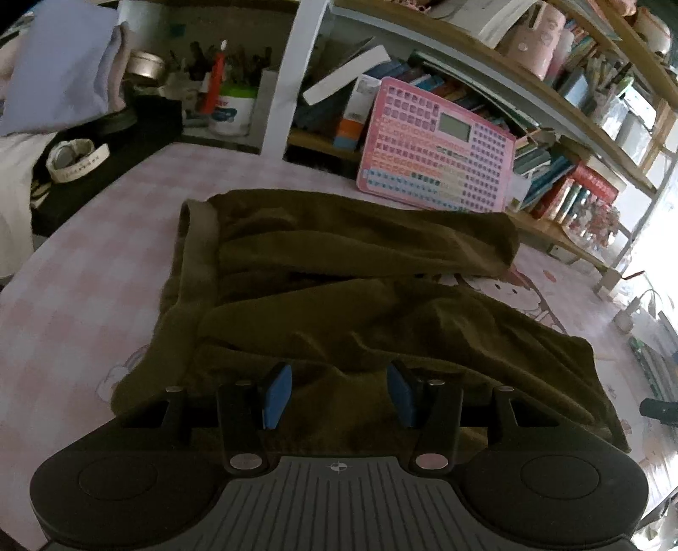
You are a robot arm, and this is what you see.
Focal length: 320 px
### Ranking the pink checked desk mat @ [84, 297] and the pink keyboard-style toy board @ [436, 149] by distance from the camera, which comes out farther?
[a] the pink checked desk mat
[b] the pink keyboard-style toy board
[b]

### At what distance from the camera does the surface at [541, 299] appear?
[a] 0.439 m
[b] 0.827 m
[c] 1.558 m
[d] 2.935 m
[a]

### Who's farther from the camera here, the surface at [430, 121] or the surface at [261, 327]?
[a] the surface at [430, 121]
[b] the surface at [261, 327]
[a]

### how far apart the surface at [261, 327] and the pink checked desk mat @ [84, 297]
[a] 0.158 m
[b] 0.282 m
[a]

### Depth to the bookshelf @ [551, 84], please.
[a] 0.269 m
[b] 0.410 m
[b]

